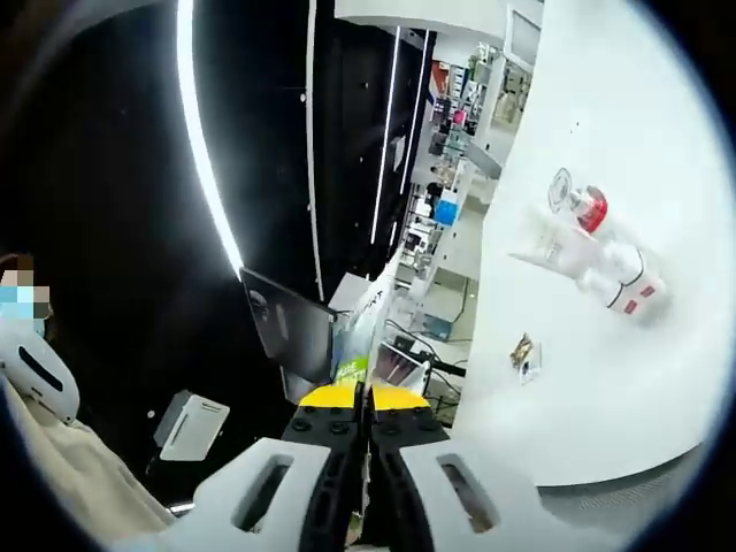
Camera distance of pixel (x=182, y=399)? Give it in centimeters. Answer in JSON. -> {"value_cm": 171.2}
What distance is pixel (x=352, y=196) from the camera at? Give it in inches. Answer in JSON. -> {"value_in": 171.0}
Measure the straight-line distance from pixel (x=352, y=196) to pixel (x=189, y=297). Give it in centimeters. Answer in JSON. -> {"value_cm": 333.6}
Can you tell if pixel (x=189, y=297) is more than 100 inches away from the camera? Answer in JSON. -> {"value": false}
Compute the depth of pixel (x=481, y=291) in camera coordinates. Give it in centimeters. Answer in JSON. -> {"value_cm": 85.4}
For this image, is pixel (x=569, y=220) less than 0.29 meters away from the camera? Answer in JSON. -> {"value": true}
